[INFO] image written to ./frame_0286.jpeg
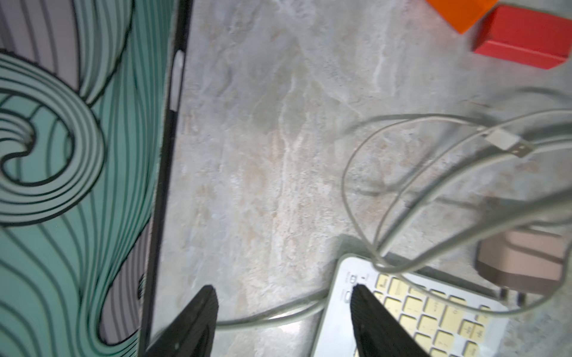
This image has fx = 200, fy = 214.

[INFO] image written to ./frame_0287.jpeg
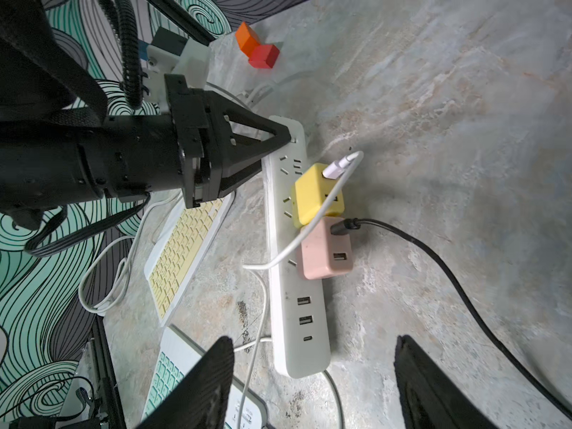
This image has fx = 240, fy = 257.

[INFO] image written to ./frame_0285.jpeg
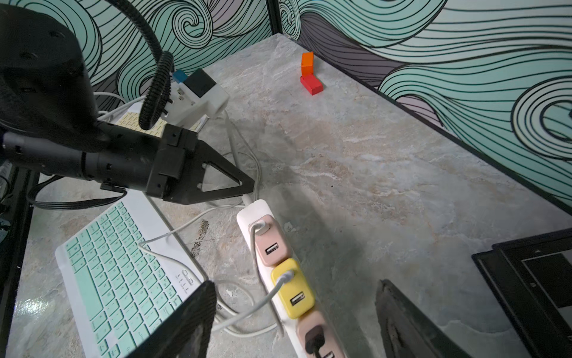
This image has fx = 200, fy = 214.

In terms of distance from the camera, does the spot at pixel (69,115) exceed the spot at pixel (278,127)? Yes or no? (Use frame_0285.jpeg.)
no
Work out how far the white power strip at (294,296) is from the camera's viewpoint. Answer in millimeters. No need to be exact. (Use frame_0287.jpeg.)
That's 192 mm.
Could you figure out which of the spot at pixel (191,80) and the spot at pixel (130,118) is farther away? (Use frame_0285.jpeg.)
It's the spot at pixel (130,118).
